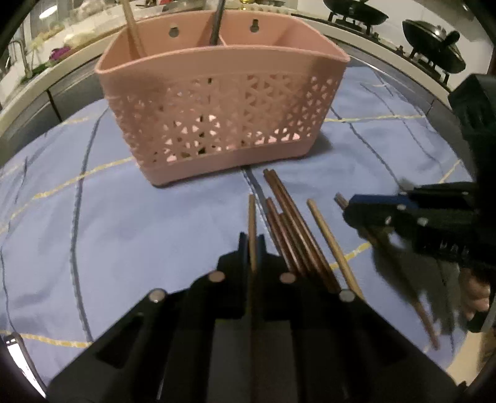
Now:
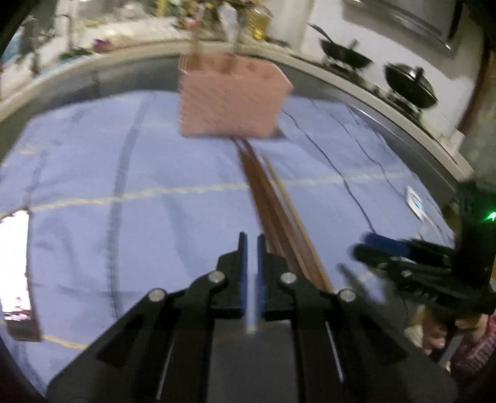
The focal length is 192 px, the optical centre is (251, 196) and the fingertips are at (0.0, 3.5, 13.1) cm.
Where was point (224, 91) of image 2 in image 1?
[208, 78]
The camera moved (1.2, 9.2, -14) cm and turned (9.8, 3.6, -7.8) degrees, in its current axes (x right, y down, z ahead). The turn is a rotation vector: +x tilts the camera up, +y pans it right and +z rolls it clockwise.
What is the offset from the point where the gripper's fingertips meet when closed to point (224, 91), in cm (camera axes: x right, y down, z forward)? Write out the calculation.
In image 1: (208, 78)
Lens distortion: too large to triangulate
Depth by eye ≈ 23.1 cm
Right of the camera ≈ -3.6 cm
Down from the camera ≈ -14.2 cm
Offset = (right, down, depth) − fingertips = (-3.6, -14.2, 23.1) − (0.0, 3.5, 13.1) = (-3.6, -17.7, 10.0) cm
Would closing now pinch that exact spot? no
